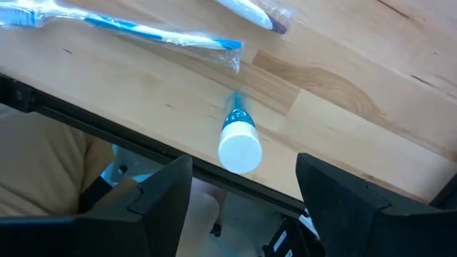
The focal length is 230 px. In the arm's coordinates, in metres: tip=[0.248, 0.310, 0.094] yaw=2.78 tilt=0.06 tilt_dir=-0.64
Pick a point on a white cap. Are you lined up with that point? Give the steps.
White cap: pixel (240, 146)
Going straight down, the gripper lands at: (248, 147)
Offset right in the image ≈ -0.005 m
Offset up in the image ≈ 0.000 m
Image right, in the arm's axes = (cos(yaw), sin(yaw)) = (cos(2.78), sin(2.78)) = (-0.935, 0.354)
Image up, in the arm's axes = (-sin(yaw), cos(yaw)) = (-0.354, -0.935)
Move = offset right × image right + offset up × image up = -0.005 × (-0.935, 0.354) + 0.000 × (-0.354, -0.935) = (0.005, -0.002) m
New position = tip + move = (0.248, 0.310) + (0.005, -0.002) = (0.253, 0.308) m
Length of the move = √(0.005² + (-0.002)²) = 0.005 m
Lined up (within 0.02 m)? 0.005 < 0.02, so yes
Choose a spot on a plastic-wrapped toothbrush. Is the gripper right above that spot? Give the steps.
Plastic-wrapped toothbrush: pixel (23, 13)
Going straight down, the gripper lands at: (248, 147)
Offset right in the image ≈ -0.175 m
Offset up in the image ≈ 0.076 m
Image right, in the arm's axes = (cos(yaw), sin(yaw)) = (cos(2.78), sin(2.78)) = (-0.935, 0.354)
Image up, in the arm's axes = (-sin(yaw), cos(yaw)) = (-0.354, -0.935)
Move = offset right × image right + offset up × image up = -0.175 × (-0.935, 0.354) + 0.076 × (-0.354, -0.935) = (0.137, -0.133) m
New position = tip + move = (0.248, 0.310) + (0.137, -0.133) = (0.385, 0.177) m
Length of the move = √(0.137² + (-0.133)²) = 0.191 m
Lined up (within 0.02 m)? 0.191 ≥ 0.02, so no
